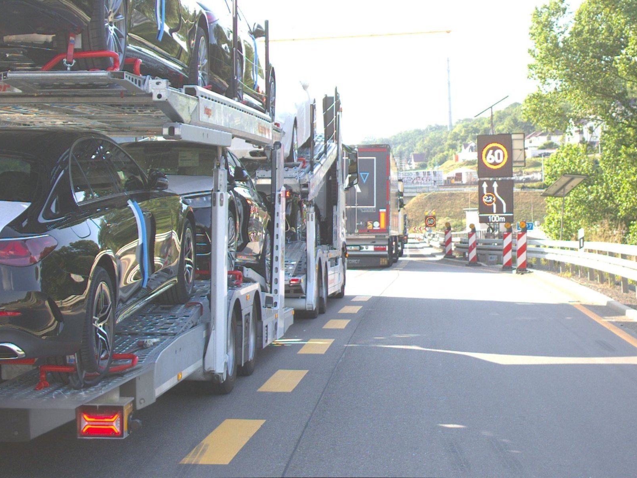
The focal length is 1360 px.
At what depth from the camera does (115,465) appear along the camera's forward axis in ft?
27.0

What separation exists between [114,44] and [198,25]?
301 cm

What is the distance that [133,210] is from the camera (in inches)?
352

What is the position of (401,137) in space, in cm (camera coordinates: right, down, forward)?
(268, -325, 4401)

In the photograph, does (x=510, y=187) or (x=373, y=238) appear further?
(x=510, y=187)

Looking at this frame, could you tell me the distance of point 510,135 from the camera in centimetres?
5265

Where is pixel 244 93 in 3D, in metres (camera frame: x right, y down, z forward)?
(-0.73, -1.41, 13.35)

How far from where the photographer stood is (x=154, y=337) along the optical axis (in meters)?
9.62

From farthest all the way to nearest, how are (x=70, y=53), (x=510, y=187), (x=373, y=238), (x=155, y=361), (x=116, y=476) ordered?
(x=510, y=187) → (x=373, y=238) → (x=155, y=361) → (x=116, y=476) → (x=70, y=53)

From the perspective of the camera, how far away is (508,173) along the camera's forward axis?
52726mm

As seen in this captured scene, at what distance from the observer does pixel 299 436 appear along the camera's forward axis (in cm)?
935

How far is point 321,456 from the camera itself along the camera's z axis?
8.58 m

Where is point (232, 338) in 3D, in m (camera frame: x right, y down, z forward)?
(-0.69, 0.79, 10.90)

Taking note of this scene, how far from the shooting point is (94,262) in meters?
7.79

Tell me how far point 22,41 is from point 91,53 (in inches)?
19.4

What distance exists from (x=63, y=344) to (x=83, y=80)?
1.42 meters

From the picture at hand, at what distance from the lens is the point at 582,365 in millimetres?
13865

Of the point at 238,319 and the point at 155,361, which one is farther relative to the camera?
the point at 238,319

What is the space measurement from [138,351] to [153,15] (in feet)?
7.29

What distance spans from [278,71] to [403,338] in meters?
3.62

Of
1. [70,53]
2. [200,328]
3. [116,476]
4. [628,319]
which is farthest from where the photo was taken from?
[628,319]

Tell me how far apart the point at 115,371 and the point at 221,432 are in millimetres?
1279

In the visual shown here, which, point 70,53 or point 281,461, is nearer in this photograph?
point 70,53
